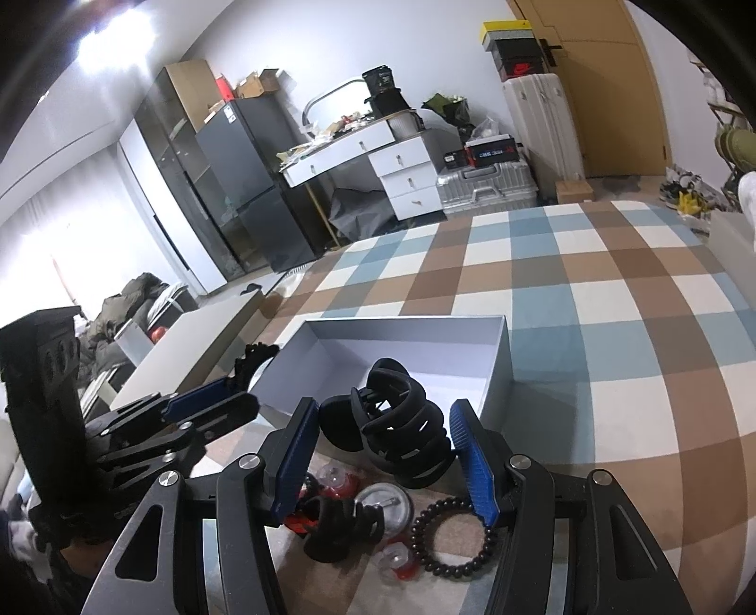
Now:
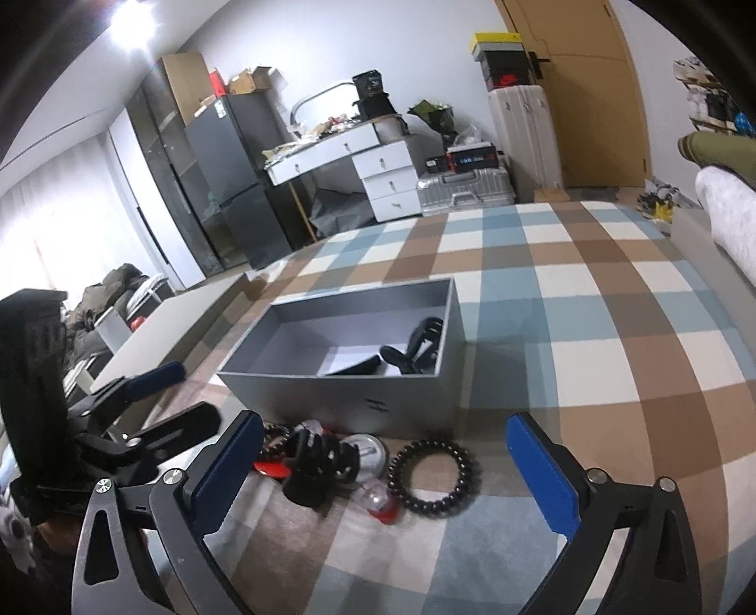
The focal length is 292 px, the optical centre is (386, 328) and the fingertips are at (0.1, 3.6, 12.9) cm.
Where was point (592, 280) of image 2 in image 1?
[632, 300]
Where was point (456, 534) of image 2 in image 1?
[478, 597]
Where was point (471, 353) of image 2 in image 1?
[517, 394]
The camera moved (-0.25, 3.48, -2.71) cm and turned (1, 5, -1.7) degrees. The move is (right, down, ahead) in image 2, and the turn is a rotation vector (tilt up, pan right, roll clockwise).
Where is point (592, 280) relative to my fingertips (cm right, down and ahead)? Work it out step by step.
In image 1: (632, 300)
Lens distortion: too large to triangulate
Depth by eye ≈ 24.9 cm
Right of the camera ≈ 21.8 cm
Down from the camera ≈ -5.1 cm
From the fingertips = (right, down, depth) - fingertips = (21.8, -5.1, 24.9) - (0.1, 3.6, 12.9) = (21.7, -8.7, 12.0) cm
Between the fingers? no
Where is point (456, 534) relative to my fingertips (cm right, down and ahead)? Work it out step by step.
In image 1: (478, 597)
Lens distortion: too large to triangulate
Depth by eye ≈ 12.9 cm
Right of the camera ≈ 3.9 cm
Down from the camera ≈ 11.4 cm
From the fingertips = (right, down, depth) - fingertips = (3.9, 11.4, 12.9) - (0.1, 3.6, 12.9) = (3.8, 7.8, 0.0) cm
Between the fingers? no
